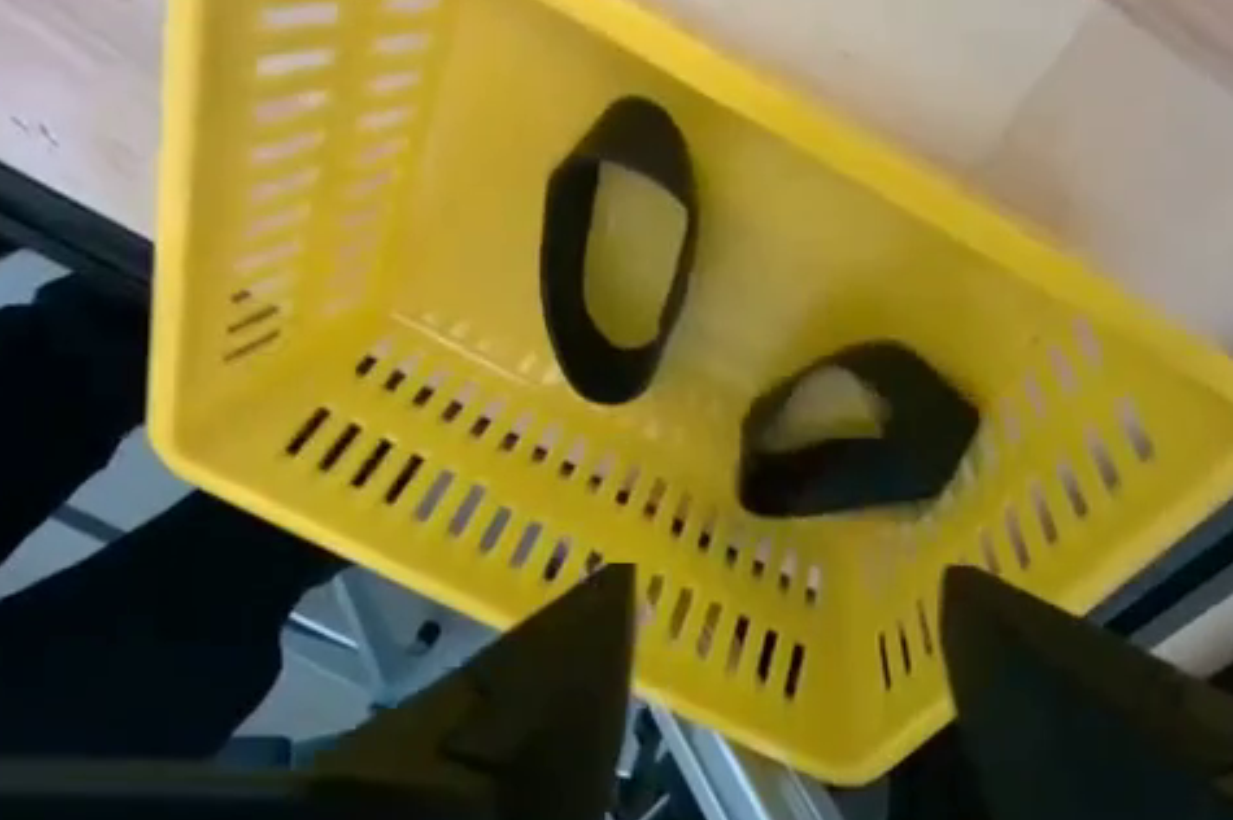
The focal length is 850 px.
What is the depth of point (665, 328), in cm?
17.4
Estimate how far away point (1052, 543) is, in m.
0.139
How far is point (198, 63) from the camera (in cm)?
10.7
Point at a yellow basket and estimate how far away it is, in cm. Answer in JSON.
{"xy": [343, 476], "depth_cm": 16.5}
